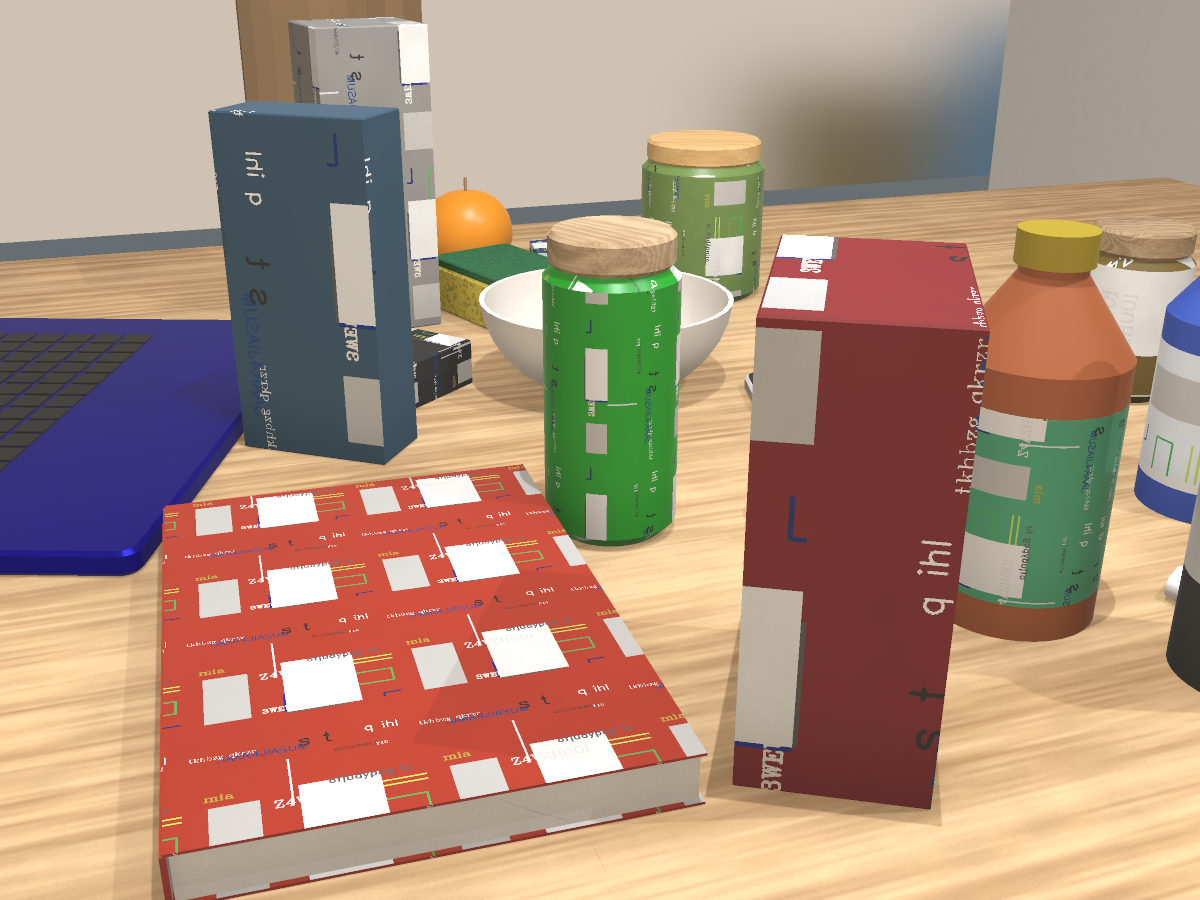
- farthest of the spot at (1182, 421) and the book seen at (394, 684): the spot at (1182, 421)
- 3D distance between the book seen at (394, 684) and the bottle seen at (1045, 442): 25 cm
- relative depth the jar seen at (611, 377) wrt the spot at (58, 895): 17 cm
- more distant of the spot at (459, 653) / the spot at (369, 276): the spot at (369, 276)
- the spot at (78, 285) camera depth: 98 cm
